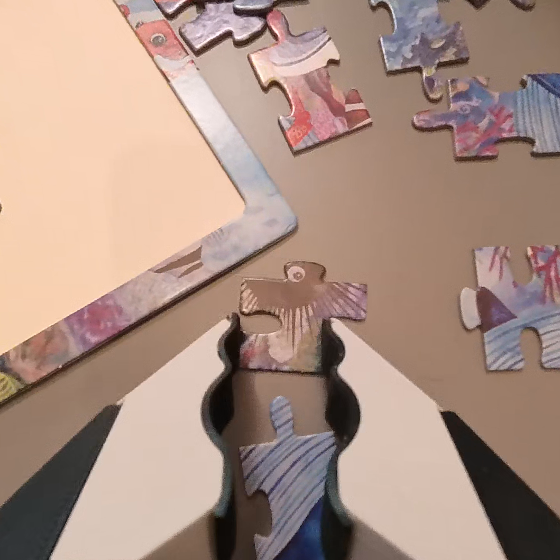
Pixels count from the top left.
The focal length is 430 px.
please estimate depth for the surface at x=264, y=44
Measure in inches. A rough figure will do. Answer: The surface at x=264, y=44 sits about 8 inches away.
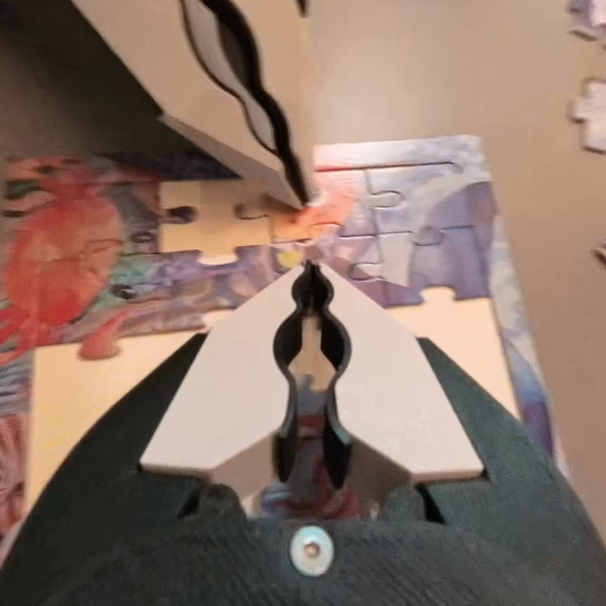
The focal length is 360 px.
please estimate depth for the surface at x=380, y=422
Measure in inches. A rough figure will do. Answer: The surface at x=380, y=422 sits about 3 inches away.
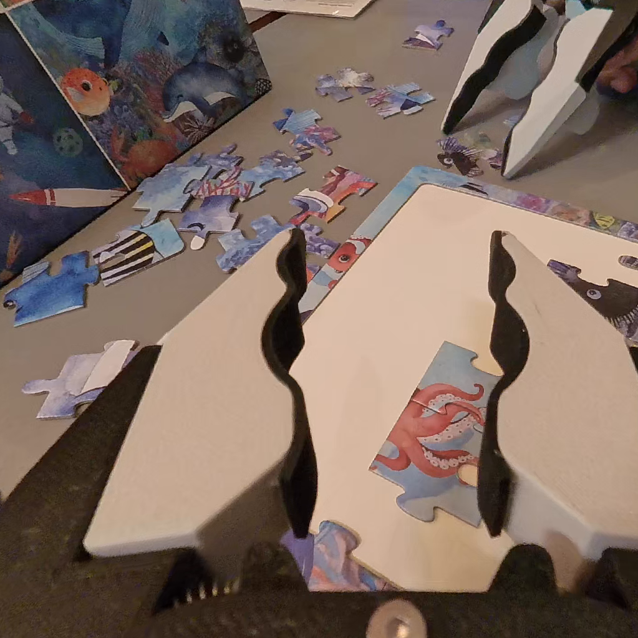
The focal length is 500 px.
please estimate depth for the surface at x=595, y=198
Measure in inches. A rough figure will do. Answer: The surface at x=595, y=198 sits about 11 inches away.
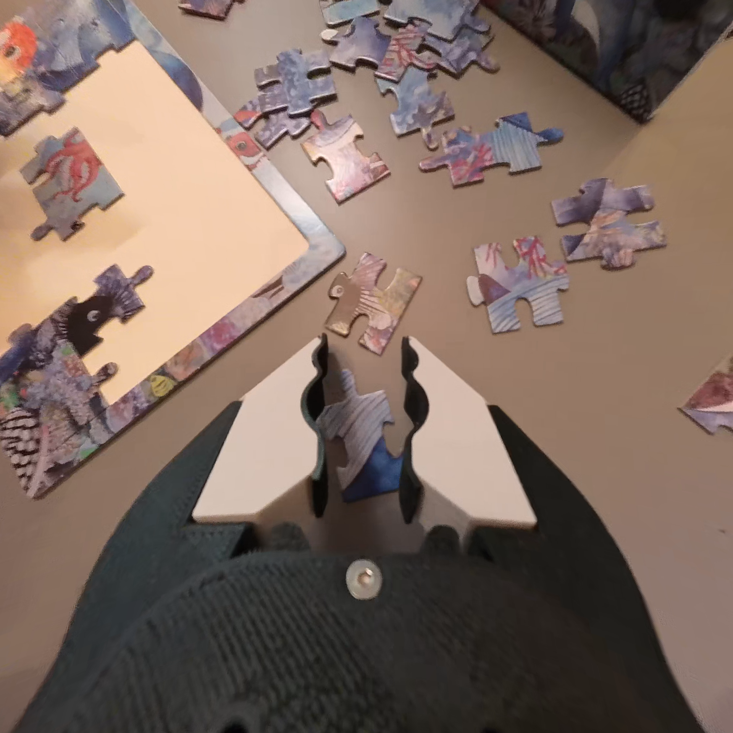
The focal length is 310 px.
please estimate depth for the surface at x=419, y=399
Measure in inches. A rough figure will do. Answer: The surface at x=419, y=399 sits about 4 inches away.
